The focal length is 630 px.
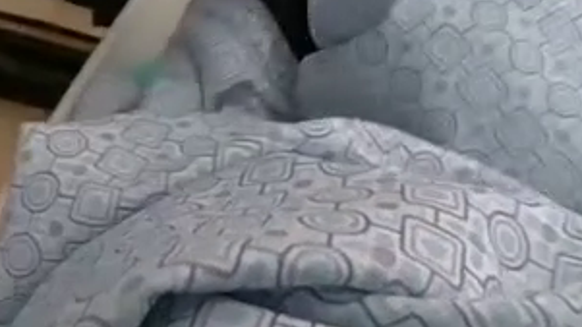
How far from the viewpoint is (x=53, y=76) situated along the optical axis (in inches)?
19.67

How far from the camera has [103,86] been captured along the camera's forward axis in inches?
7.39

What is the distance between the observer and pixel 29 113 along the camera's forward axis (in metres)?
0.49

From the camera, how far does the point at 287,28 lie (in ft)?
0.56

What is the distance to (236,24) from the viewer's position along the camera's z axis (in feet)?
0.55

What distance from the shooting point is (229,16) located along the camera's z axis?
168 mm
